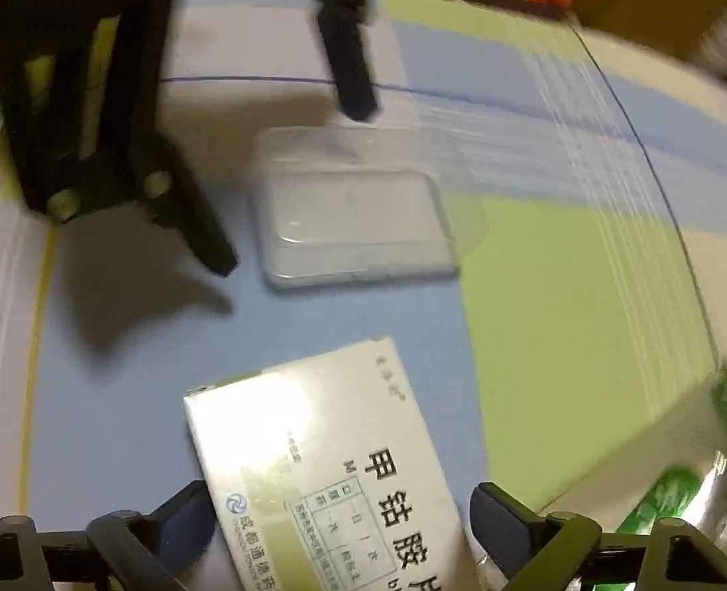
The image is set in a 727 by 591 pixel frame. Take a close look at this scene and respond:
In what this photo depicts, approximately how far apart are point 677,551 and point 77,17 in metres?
0.174

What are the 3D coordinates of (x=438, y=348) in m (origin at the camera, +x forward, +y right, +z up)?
(0.175, 0.027, -0.018)

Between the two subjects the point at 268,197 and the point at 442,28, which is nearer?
the point at 268,197

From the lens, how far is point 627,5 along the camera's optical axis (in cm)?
76.0

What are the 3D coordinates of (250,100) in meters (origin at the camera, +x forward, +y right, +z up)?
(0.211, -0.050, 0.090)

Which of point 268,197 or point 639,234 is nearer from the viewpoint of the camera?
point 268,197

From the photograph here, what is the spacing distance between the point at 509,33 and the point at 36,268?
0.986 feet

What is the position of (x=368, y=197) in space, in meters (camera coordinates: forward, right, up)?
(0.198, 0.002, 0.040)

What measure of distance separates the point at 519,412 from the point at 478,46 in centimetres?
21.8

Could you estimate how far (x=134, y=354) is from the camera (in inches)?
5.97

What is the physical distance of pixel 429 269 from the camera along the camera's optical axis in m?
0.189

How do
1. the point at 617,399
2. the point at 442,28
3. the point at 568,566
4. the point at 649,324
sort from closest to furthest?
1. the point at 568,566
2. the point at 617,399
3. the point at 649,324
4. the point at 442,28

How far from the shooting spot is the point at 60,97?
11.2 centimetres

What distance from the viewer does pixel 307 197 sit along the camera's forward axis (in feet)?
0.630

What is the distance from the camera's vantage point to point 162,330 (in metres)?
0.157

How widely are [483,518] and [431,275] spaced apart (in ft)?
0.314

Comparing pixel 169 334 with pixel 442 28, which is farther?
pixel 442 28

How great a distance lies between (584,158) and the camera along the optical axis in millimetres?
246

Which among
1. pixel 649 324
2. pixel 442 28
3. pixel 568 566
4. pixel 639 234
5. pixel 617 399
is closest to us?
pixel 568 566

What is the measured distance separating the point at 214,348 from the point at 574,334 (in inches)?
5.50

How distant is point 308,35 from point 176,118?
91 mm

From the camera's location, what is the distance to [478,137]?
0.231 m

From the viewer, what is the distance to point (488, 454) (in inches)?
6.37
